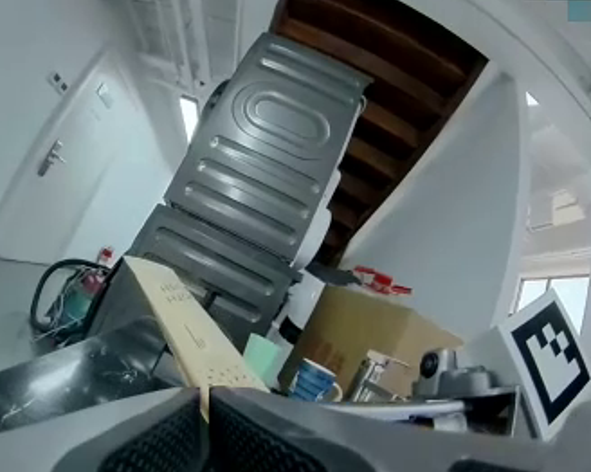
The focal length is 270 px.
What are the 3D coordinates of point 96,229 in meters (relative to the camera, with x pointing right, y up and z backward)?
(-2.318, 0.113, -2.636)

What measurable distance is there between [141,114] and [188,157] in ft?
8.372

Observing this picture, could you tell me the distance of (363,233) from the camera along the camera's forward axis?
2.612 m

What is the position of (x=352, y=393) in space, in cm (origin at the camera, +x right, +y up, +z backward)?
(13.5, -32.4, -54.0)

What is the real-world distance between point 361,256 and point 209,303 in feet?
6.803

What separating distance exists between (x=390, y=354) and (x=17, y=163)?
2.345m

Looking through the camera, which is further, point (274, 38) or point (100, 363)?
point (274, 38)

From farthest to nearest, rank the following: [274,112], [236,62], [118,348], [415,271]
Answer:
1. [236,62]
2. [415,271]
3. [274,112]
4. [118,348]

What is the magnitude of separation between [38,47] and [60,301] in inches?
65.01

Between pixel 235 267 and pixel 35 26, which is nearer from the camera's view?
pixel 235 267

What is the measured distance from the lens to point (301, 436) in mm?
68

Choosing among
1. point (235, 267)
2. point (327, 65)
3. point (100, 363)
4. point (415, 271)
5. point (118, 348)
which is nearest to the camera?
point (100, 363)

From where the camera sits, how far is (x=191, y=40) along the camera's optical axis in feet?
6.016

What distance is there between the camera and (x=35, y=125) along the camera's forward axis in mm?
1272

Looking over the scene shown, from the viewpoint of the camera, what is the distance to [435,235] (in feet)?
5.300

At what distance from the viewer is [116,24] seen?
63.82 inches

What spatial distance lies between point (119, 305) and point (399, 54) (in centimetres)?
196.4

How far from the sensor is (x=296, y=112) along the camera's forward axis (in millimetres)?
942

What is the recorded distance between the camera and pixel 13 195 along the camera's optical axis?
1.277m

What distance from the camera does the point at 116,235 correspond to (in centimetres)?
313.3

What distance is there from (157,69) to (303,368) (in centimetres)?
292.4

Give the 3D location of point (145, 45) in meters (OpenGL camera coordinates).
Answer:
(-1.258, 1.841, -2.011)

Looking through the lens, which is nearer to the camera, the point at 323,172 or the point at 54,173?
the point at 323,172
